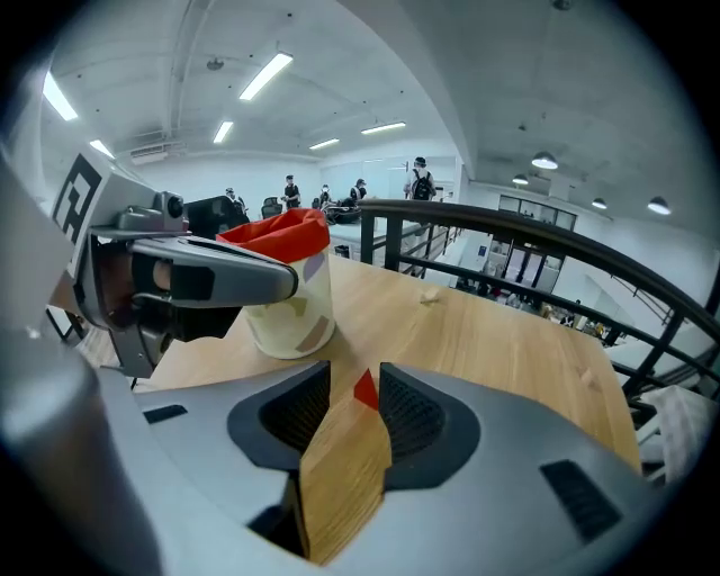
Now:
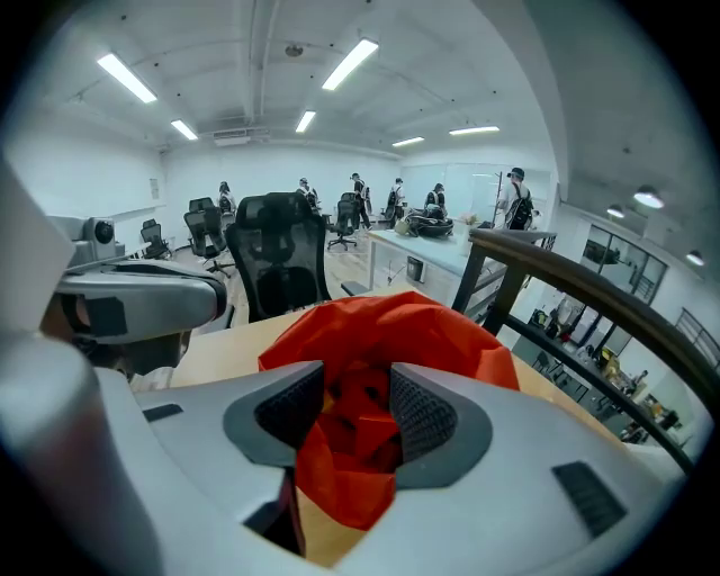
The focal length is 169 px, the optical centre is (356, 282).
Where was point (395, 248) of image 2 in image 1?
hidden
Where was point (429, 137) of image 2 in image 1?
[343, 138]
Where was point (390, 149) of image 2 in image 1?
[308, 152]
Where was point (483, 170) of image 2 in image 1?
[396, 163]
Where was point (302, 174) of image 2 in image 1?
[226, 185]
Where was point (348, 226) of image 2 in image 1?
hidden
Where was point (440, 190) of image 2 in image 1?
[361, 185]
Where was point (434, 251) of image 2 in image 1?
[348, 232]
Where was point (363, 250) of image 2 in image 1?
hidden
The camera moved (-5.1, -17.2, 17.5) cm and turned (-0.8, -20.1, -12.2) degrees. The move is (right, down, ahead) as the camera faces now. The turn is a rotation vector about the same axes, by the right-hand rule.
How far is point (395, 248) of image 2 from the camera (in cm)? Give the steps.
In image 1: hidden, so can't triangulate
Estimated depth ≈ 129.2 cm
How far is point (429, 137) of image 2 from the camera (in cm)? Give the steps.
In image 1: (343, 138)
Lens distortion: too large to triangulate
Estimated depth ≈ 411.4 cm
